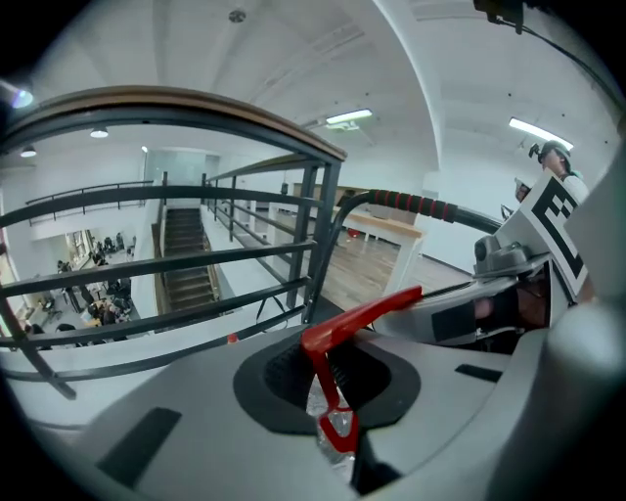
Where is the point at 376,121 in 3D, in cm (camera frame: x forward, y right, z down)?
(299.1, 147.4, -336.6)

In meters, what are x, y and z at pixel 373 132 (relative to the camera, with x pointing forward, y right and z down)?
(3.600, 1.608, -3.551)

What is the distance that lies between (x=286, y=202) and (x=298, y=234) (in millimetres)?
293

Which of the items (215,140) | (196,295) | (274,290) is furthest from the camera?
(215,140)

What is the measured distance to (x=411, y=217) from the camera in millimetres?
3505

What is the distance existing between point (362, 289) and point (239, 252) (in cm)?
137.8

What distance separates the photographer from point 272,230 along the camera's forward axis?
1323 millimetres

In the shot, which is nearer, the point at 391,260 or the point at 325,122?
the point at 391,260

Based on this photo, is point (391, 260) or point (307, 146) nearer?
point (307, 146)

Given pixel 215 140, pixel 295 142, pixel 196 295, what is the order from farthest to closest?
pixel 215 140, pixel 196 295, pixel 295 142

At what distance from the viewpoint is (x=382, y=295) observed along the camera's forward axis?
146.5 cm

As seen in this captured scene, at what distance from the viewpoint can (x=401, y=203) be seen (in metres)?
0.288

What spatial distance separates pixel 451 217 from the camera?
0.228 m

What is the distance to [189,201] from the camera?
441.5cm

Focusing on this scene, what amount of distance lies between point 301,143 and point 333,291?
125.0 cm

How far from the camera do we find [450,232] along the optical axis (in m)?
2.851

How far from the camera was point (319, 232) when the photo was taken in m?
0.633

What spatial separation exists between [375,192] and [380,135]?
484.0 cm

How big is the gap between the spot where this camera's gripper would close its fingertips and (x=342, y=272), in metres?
1.767

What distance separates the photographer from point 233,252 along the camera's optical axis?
1.314 ft

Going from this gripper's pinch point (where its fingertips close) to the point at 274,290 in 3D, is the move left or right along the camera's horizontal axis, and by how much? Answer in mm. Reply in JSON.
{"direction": "left", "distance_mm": 189}

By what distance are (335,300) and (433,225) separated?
3.426 m

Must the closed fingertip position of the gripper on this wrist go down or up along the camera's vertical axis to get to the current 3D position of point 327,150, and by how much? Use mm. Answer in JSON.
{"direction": "up", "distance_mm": 424}

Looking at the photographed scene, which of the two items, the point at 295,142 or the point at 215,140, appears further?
the point at 215,140

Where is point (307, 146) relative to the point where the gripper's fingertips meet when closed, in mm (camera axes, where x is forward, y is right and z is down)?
(323, -47, -402)

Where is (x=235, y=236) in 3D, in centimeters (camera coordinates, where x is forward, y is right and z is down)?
(163.3, -100.7, -17.6)

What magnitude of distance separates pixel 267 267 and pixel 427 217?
374.9 centimetres
